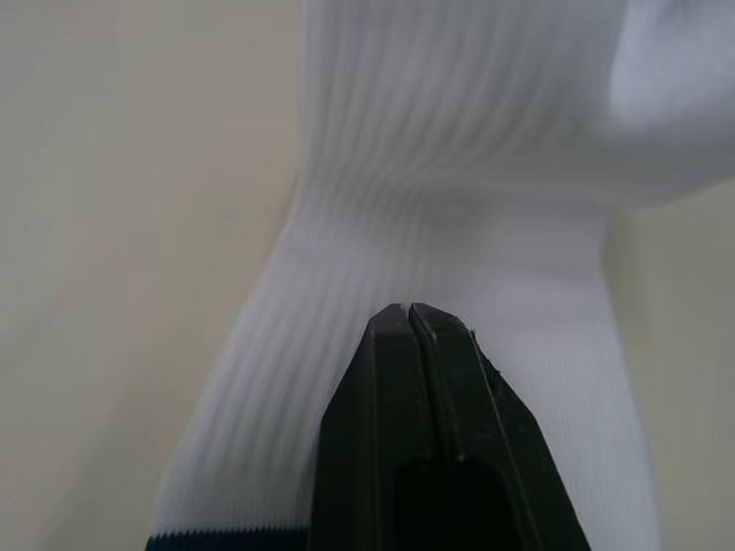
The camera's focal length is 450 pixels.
Find which of the point at (606, 426) and the point at (495, 417) lies farther from the camera.
(A) the point at (606, 426)
(B) the point at (495, 417)
Answer:
A
For this image, is the point at (442, 241) less than 9 inches away from the camera?
(A) No
(B) Yes
Answer:
B
Distance from camera to the point at (645, 317): does it exceed 6 inches?
(A) No
(B) Yes
Answer:
A
What's the camera's distance to the point at (199, 410)?
(A) 1.9 inches
(B) 3.4 inches
(C) 1.1 inches
Answer:
B
Which of the point at (209, 525) and the point at (590, 397) is at the greater distance from the camera?
(A) the point at (209, 525)
(B) the point at (590, 397)
Answer:
B
